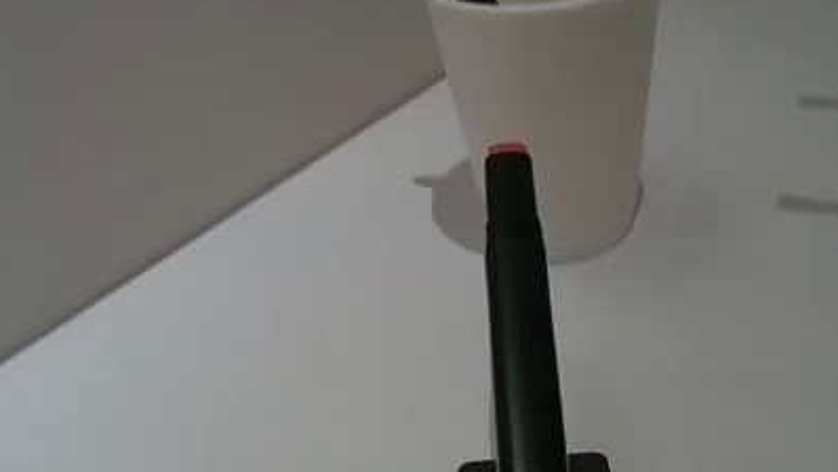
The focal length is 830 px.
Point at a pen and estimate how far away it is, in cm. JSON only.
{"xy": [529, 422], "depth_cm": 16.8}
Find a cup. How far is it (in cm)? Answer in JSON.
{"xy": [548, 64], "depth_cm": 27.2}
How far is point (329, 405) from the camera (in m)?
0.284
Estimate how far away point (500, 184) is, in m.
0.218
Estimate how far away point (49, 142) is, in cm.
31.2
